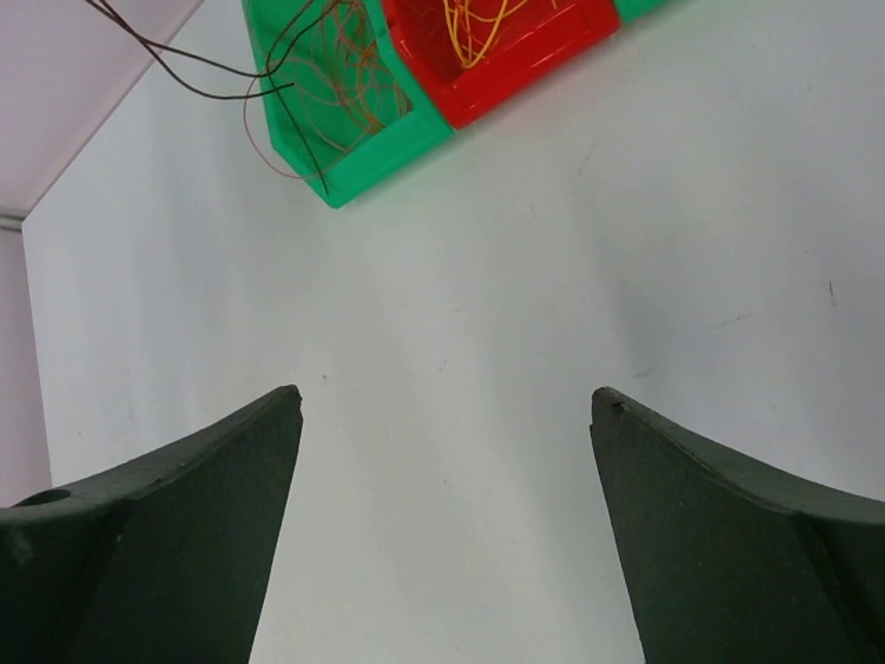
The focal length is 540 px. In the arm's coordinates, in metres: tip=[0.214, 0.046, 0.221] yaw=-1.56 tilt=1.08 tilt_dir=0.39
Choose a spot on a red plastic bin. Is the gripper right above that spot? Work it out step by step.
Red plastic bin: at (548, 31)
Spot straight below the gripper: (648, 385)
Gap right in the picture ≈ -0.037 m
Gap up in the picture ≈ 0.208 m
Picture right, in the arm's axes = (cos(yaw), sin(yaw)) = (cos(-1.56), sin(-1.56)) = (0.011, -1.000)
Picture up, in the arm's axes = (-sin(yaw), cos(yaw)) = (1.000, 0.011)
Move = gap right * picture right + gap up * picture up = -0.037 * (0.011, -1.000) + 0.208 * (1.000, 0.011) = (0.208, 0.039) m
New position = tip + move = (0.214, 0.046) + (0.208, 0.039) = (0.422, 0.085) m
Length of the move = sqrt(0.208^2 + 0.039^2) = 0.212 m
Lined up (within 0.02 m)? 0.212 >= 0.02, so no
